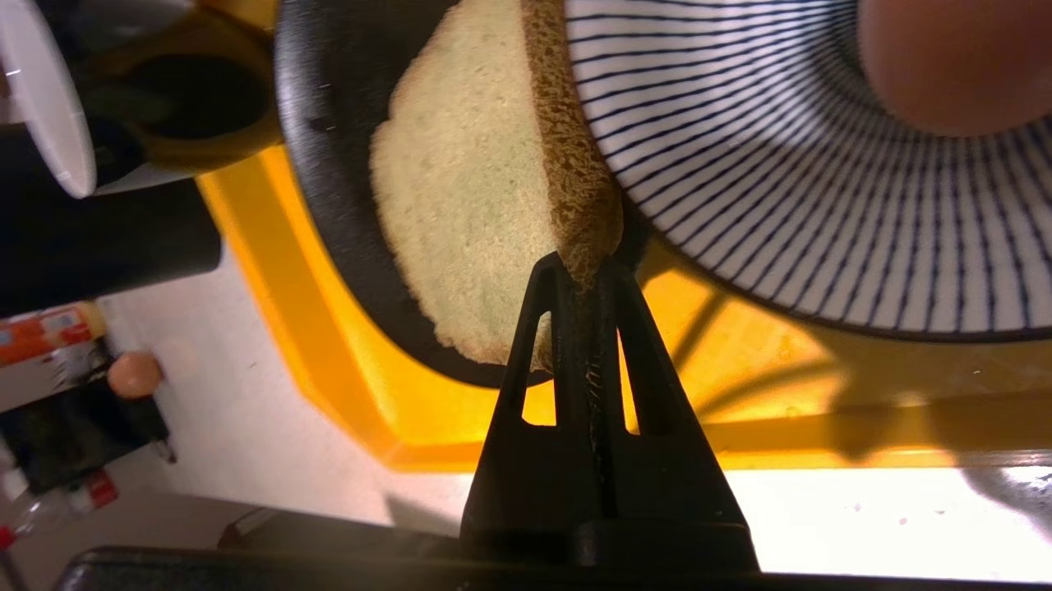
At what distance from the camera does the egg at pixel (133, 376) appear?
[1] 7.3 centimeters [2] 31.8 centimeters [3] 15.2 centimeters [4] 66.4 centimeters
[4]
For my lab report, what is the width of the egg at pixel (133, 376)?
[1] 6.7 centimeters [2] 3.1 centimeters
[1]
